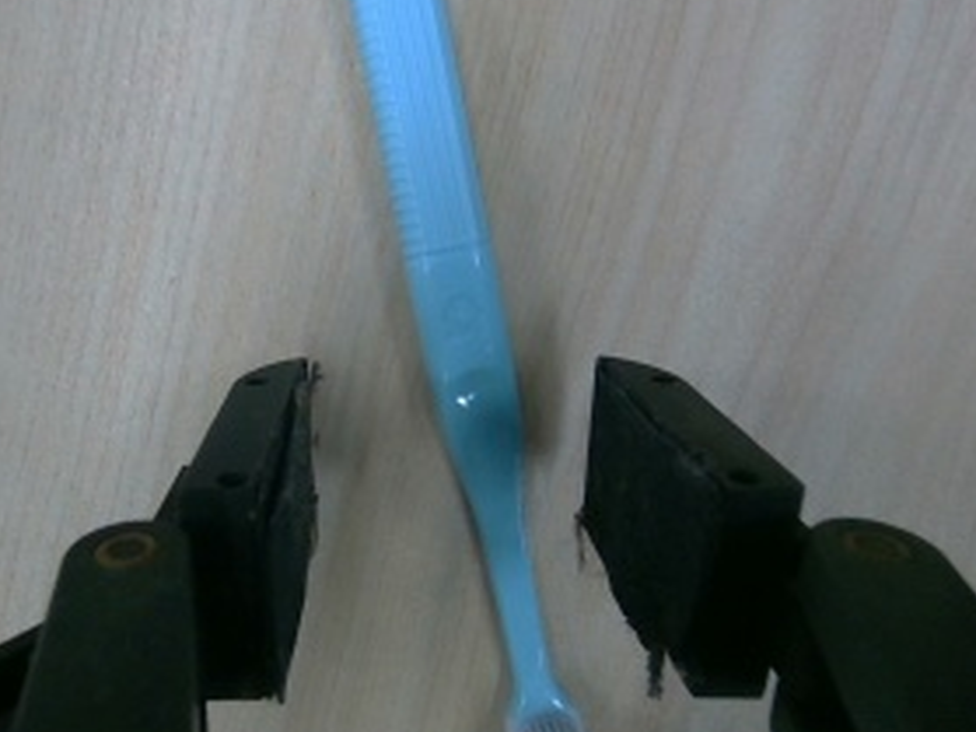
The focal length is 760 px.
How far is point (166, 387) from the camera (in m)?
0.115
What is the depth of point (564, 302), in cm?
11.4
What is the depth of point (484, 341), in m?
0.113
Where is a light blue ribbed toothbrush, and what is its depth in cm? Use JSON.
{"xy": [477, 408], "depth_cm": 11.4}
